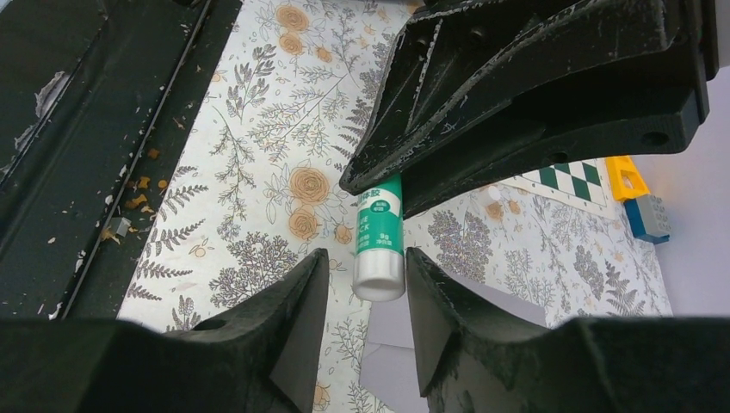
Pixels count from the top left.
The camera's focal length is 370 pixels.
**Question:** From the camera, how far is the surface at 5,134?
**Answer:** 25.8 cm.

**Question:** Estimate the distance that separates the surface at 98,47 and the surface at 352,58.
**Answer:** 25.7 cm.

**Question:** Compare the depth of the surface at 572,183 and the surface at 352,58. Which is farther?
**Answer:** The surface at 572,183.

